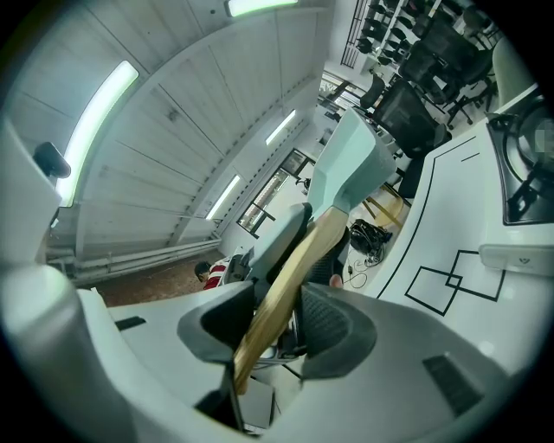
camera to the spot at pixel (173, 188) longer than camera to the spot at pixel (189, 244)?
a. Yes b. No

b

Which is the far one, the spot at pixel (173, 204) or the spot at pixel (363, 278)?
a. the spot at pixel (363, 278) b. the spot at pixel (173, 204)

b

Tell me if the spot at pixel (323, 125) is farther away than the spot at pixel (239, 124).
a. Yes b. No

a

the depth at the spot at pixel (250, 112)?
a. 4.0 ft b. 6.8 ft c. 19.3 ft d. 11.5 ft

b

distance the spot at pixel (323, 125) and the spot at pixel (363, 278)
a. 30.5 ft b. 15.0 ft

b

